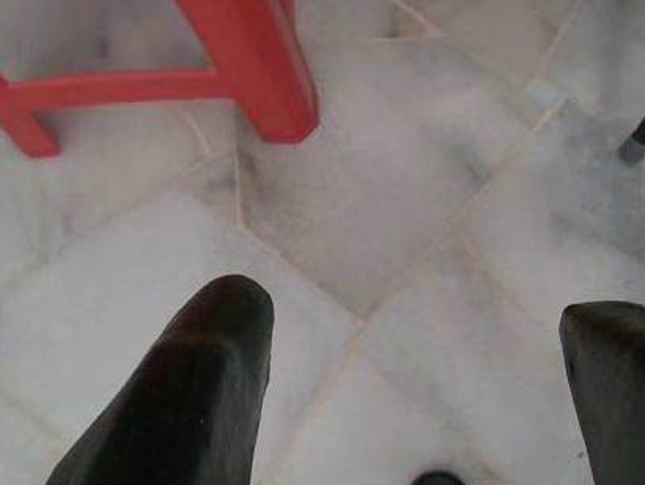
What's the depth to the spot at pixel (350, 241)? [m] 0.678 m.
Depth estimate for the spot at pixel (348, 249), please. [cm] 67.6 cm.
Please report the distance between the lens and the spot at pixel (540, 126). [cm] 68.4 cm.
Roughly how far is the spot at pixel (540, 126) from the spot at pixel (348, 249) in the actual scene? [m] 0.247 m.
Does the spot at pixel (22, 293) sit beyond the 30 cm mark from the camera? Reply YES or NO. YES.
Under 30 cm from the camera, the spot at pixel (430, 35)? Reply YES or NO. NO.
